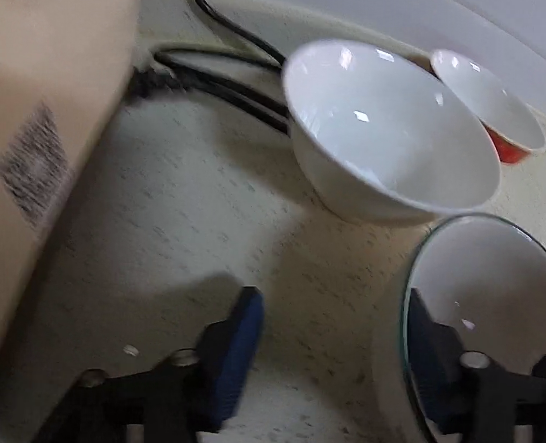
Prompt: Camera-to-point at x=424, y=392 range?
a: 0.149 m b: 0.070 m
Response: b

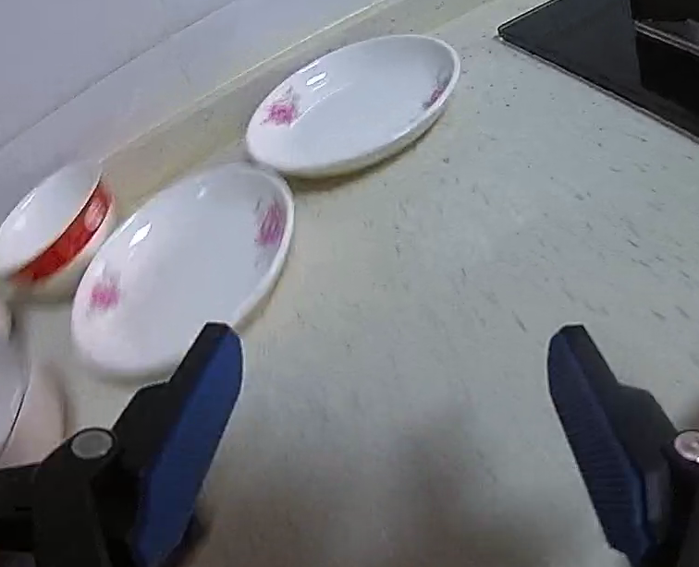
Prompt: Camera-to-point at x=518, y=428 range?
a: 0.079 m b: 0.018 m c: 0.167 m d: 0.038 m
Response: c

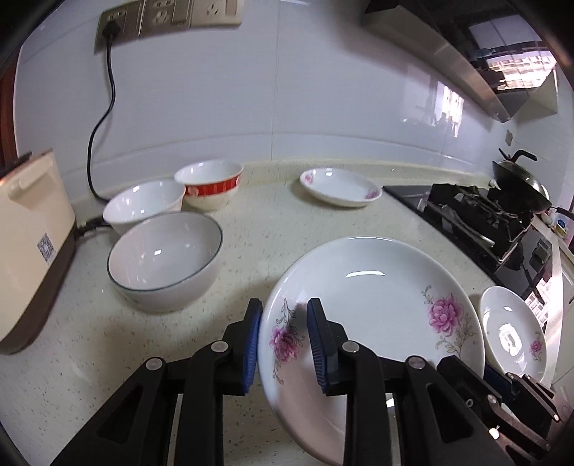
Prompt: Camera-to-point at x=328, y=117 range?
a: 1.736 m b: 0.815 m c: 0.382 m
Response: c

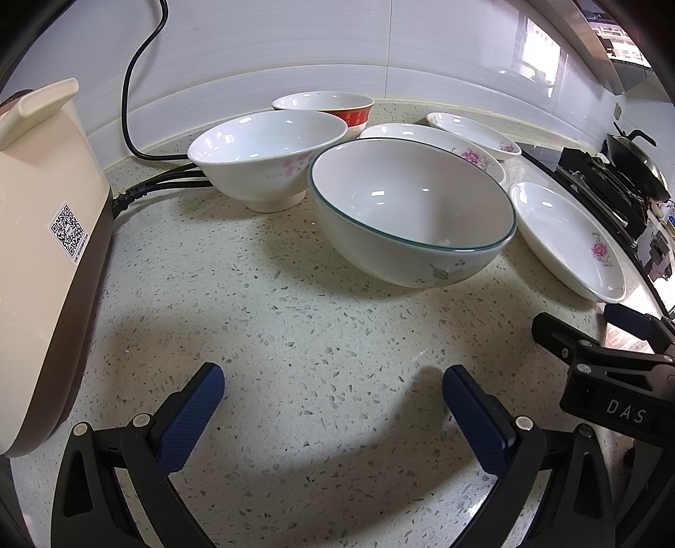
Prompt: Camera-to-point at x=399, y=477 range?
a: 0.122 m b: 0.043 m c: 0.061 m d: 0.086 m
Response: d

